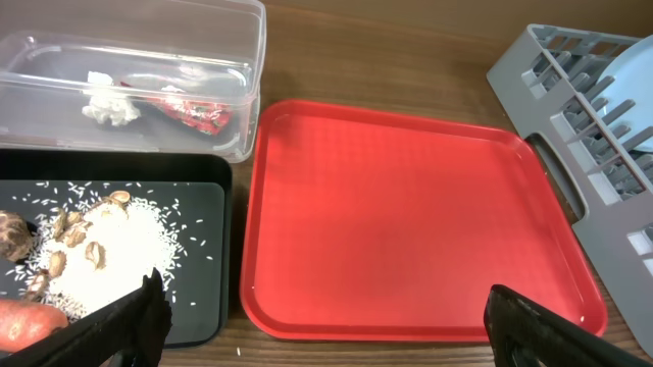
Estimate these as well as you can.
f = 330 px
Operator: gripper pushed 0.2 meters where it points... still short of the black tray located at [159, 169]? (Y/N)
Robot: Y
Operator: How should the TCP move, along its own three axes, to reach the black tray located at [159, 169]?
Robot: left: 0.178 meters, down: 0.068 meters and forward: 0.251 meters
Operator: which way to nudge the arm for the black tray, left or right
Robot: left
